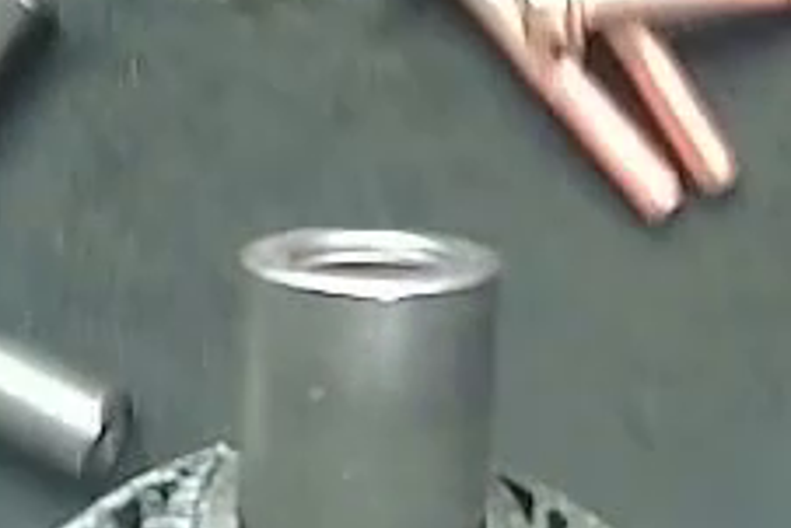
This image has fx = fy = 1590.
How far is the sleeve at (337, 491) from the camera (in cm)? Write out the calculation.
Actual span ≈ 1.9 cm
Opposite edges: (238, 489), (487, 494)
Apparent span = √((487 - 238)² + (494 - 489)²) = 249 px
Distance from the camera = focal length · actual span / apparent span = 1590 · 1.9 / 249 = 12.1 cm
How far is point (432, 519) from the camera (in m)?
0.117
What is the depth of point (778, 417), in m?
0.287
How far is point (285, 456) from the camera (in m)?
0.116
